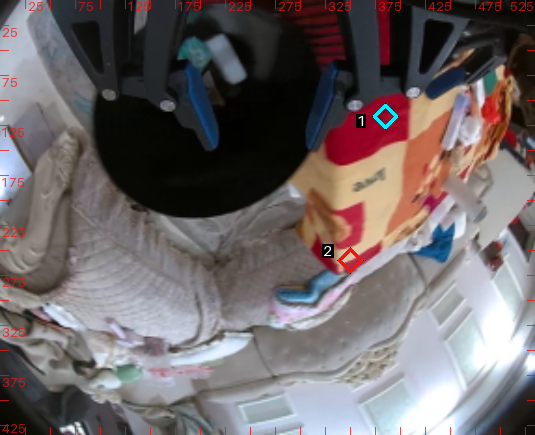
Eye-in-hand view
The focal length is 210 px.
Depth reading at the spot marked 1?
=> Somewhere near 17.8 centimeters.
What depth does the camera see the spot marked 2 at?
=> It's 48.0 centimeters away.
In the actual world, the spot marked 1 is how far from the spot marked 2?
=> Around 40.0 centimeters, point to point.
